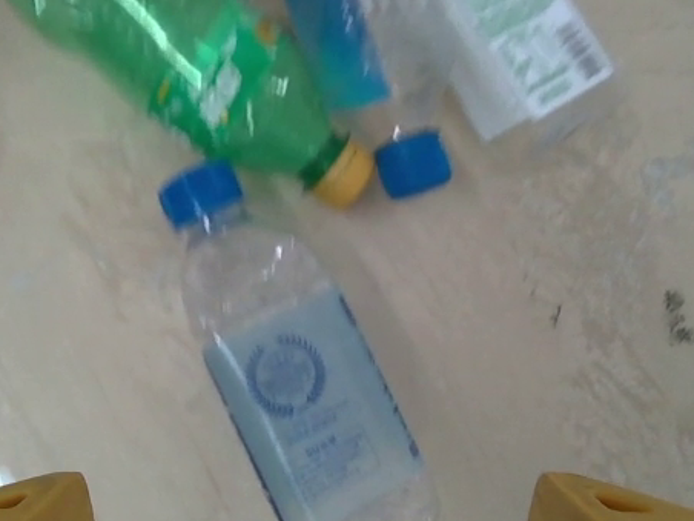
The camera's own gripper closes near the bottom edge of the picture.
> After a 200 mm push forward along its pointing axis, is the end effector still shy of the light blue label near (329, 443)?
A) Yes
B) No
B
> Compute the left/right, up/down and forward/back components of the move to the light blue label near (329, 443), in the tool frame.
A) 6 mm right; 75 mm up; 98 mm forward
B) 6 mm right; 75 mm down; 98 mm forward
B
